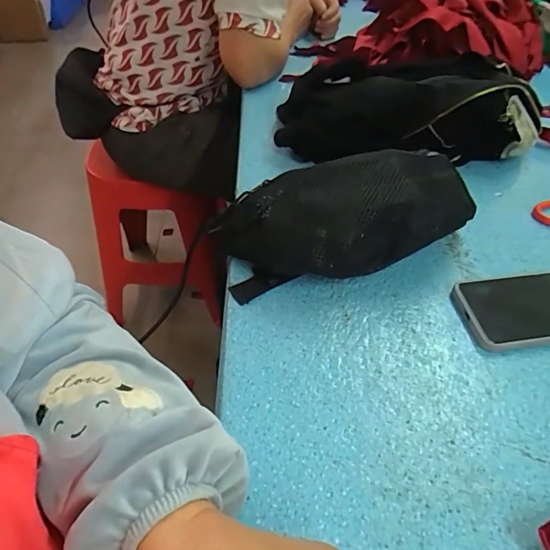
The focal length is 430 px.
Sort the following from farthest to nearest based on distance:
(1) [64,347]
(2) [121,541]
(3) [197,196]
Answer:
(3) [197,196]
(1) [64,347]
(2) [121,541]

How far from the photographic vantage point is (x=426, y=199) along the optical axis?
0.388 m

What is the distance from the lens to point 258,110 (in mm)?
681

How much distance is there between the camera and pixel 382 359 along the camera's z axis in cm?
36.6

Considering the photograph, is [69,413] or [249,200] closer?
[69,413]

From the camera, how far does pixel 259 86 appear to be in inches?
28.53

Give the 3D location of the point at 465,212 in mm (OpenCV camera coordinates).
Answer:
(187, -61, 417)

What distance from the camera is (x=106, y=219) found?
1.007 metres

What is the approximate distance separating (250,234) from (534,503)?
30.8 centimetres

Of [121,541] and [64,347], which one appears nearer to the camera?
[121,541]

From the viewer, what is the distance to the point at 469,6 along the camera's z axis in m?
0.667

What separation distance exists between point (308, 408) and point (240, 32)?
1.843 ft

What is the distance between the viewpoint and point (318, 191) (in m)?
0.399

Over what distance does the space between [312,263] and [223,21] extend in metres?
0.474

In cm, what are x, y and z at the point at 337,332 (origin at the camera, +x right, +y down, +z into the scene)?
(5.6, 5.1, 38.4)

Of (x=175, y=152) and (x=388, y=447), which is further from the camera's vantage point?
(x=175, y=152)

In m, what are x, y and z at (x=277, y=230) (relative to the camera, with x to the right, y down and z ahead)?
(0.003, -0.041, 0.396)

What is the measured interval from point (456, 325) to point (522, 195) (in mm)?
247

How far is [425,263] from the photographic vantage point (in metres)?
0.444

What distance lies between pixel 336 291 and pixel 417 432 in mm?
149

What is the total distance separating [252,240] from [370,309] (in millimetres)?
130

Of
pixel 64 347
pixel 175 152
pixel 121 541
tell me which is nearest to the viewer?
pixel 121 541

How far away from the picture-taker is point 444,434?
0.319m
